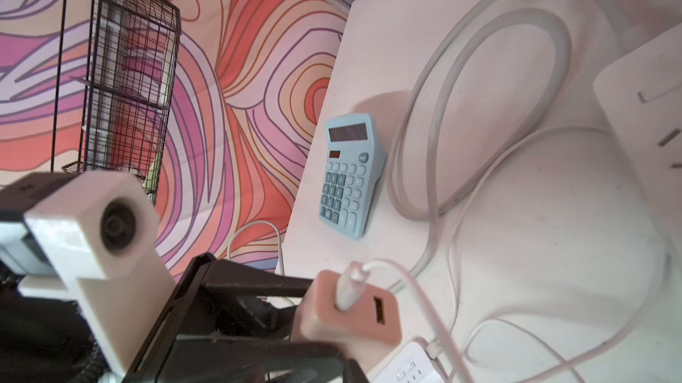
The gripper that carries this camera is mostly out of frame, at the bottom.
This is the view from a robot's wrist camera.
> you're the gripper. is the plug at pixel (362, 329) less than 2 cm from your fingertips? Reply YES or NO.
NO
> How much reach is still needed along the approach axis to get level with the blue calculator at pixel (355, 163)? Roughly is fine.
28 cm
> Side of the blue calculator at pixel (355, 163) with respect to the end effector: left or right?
right
